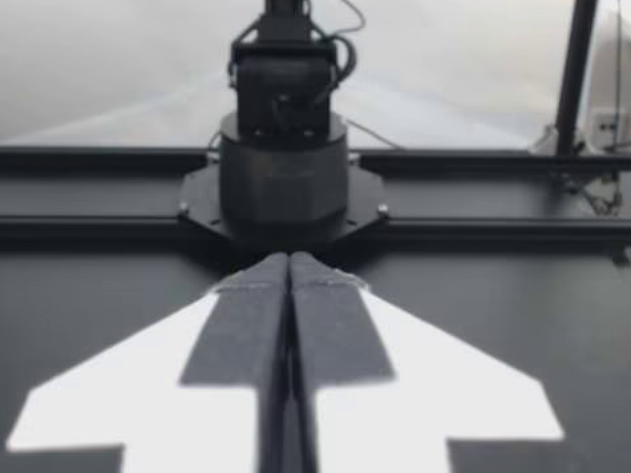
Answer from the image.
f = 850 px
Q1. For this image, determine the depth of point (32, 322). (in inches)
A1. 26.4

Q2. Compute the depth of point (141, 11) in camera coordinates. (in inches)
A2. 38.1

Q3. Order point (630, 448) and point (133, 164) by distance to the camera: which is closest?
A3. point (630, 448)

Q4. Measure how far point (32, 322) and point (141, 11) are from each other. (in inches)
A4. 17.4

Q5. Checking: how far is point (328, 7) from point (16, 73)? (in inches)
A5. 14.8

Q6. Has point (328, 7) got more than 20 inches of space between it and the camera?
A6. yes

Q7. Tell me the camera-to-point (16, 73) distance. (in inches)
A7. 39.2

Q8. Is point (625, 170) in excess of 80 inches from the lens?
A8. no

